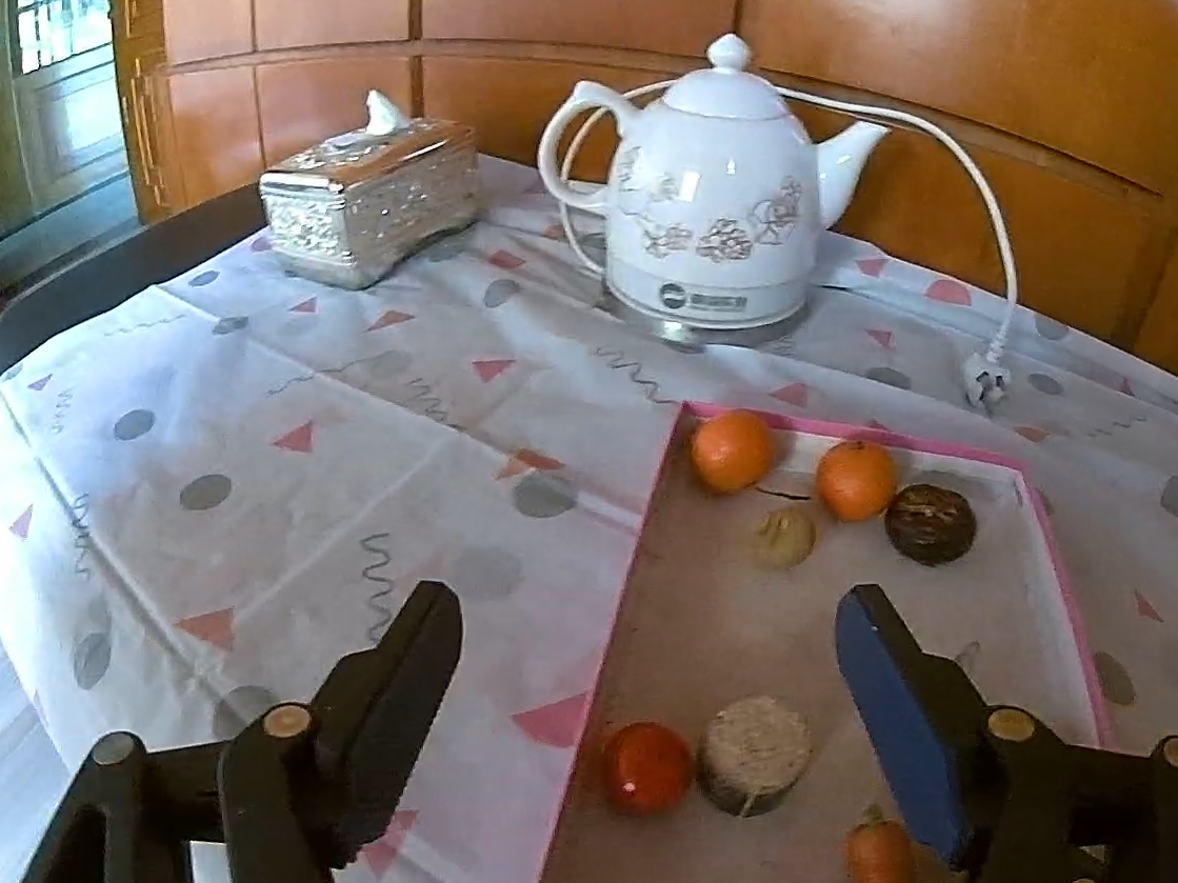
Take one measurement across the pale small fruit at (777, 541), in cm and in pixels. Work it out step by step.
Real size ≈ 3.0 cm
Opposite edges: (754, 553), (817, 522)
Size in pixels = √((817 − 754)² + (553 − 522)²) = 70 px
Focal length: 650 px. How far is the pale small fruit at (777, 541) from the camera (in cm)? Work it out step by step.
Depth = focal length × real size ÷ size in pixels = 650 × 3.0 ÷ 70 = 27.9 cm
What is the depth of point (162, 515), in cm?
26.0
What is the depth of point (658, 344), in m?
0.419
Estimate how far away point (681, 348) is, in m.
0.417
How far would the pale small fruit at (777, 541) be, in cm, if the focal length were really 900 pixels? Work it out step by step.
Depth = focal length × real size ÷ size in pixels = 900 × 3.0 ÷ 70 = 38.6 cm
